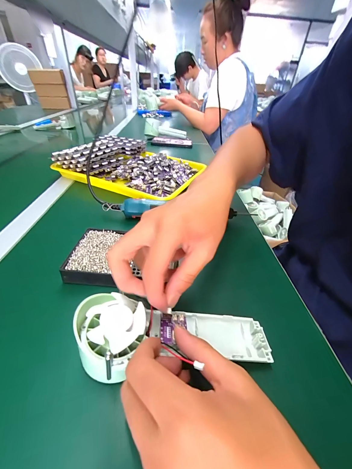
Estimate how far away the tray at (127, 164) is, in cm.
53.5
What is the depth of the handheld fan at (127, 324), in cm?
19.2
